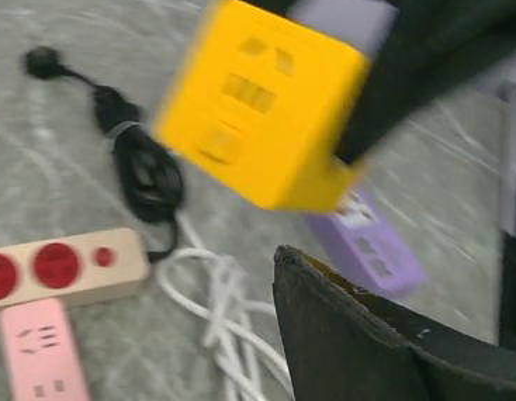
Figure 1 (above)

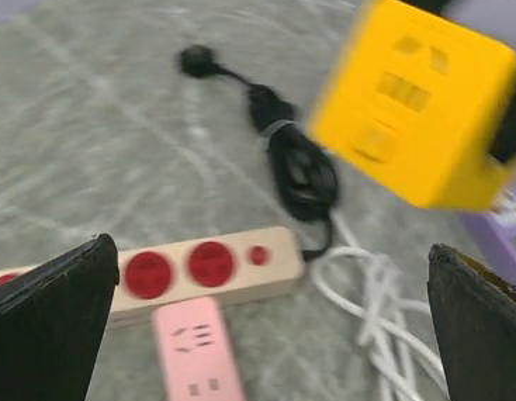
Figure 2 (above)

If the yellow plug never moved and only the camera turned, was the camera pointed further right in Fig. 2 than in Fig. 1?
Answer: no
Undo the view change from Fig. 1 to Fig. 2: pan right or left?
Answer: right
